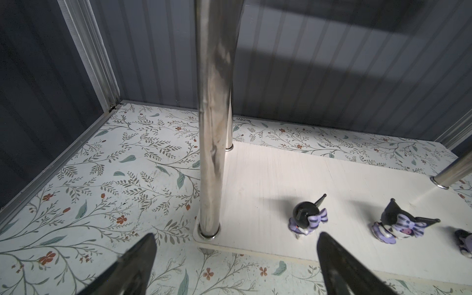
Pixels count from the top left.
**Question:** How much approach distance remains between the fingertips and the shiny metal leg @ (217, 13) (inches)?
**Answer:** 1.0 inches

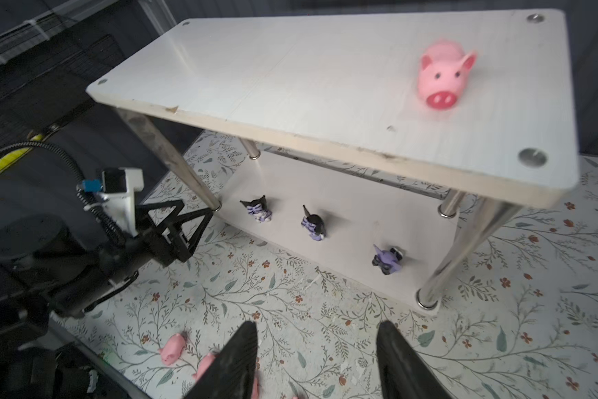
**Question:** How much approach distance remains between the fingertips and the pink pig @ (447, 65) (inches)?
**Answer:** 4.0 inches

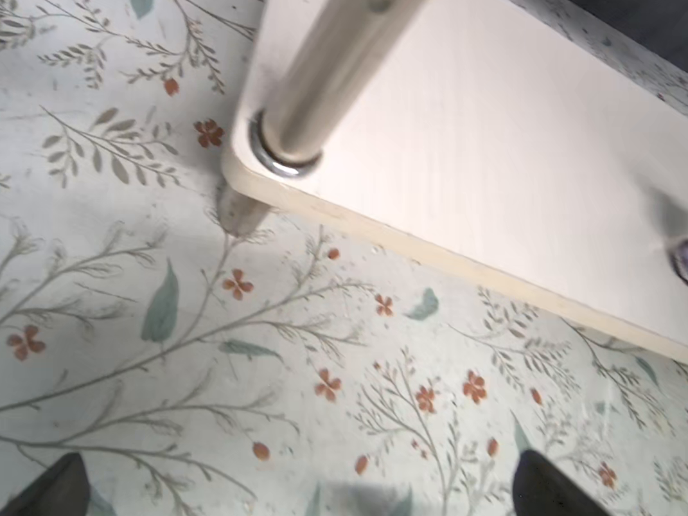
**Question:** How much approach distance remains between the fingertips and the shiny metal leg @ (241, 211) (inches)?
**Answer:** 4.7 inches

